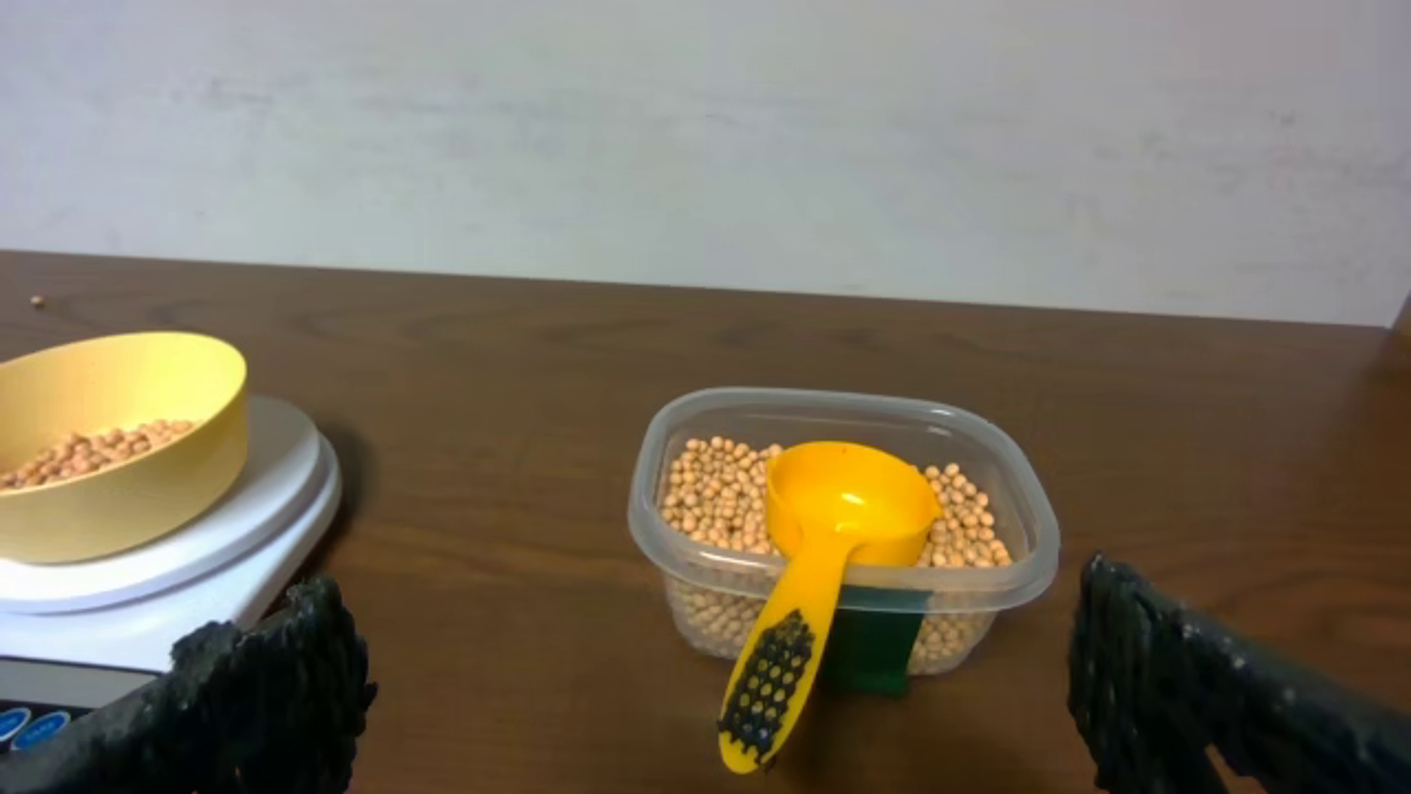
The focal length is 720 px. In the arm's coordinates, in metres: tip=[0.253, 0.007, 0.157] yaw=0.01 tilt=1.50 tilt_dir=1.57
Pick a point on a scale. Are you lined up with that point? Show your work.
Scale: at (95, 616)
Spot straight below the gripper: below the picture
Error right in the picture ≈ -0.227 m
Error up in the picture ≈ 0.128 m
Picture right, in the arm's axes = (cos(yaw), sin(yaw)) = (cos(0.01), sin(0.01)) = (1.000, 0.010)
Picture up, in the arm's axes = (-sin(yaw), cos(yaw)) = (-0.010, 1.000)
Move = error right * picture right + error up * picture up = -0.227 * (1.000, 0.010) + 0.128 * (-0.010, 1.000) = (-0.228, 0.126) m
Target = tip + move = (0.253, 0.007) + (-0.228, 0.126) = (0.025, 0.133) m
Distance to move = sqrt((-0.228)^2 + 0.126^2) = 0.260 m
Lined up (within 0.02 m)? 0.260 >= 0.02, so no
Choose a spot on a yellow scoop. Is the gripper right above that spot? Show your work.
Yellow scoop: at (854, 508)
Spot straight below the gripper: below the picture
Error right in the picture ≈ 0.064 m
Error up in the picture ≈ 0.160 m
Picture right, in the arm's axes = (cos(yaw), sin(yaw)) = (cos(0.01), sin(0.01)) = (1.000, 0.010)
Picture up, in the arm's axes = (-sin(yaw), cos(yaw)) = (-0.010, 1.000)
Move = error right * picture right + error up * picture up = 0.064 * (1.000, 0.010) + 0.160 * (-0.010, 1.000) = (0.062, 0.161) m
Target = tip + move = (0.253, 0.007) + (0.062, 0.161) = (0.315, 0.168) m
Distance to move = sqrt(0.062^2 + 0.161^2) = 0.173 m
Lined up (within 0.02 m)? 0.173 >= 0.02, so no
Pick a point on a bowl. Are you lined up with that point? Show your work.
Bowl: at (124, 382)
Spot straight below the gripper: below the picture
Error right in the picture ≈ -0.268 m
Error up in the picture ≈ 0.227 m
Picture right, in the arm's axes = (cos(yaw), sin(yaw)) = (cos(0.01), sin(0.01)) = (1.000, 0.010)
Picture up, in the arm's axes = (-sin(yaw), cos(yaw)) = (-0.010, 1.000)
Move = error right * picture right + error up * picture up = -0.268 * (1.000, 0.010) + 0.227 * (-0.010, 1.000) = (-0.270, 0.224) m
Target = tip + move = (0.253, 0.007) + (-0.270, 0.224) = (-0.017, 0.231) m
Distance to move = sqrt((-0.270)^2 + 0.224^2) = 0.351 m
Lined up (within 0.02 m)? 0.351 >= 0.02, so no
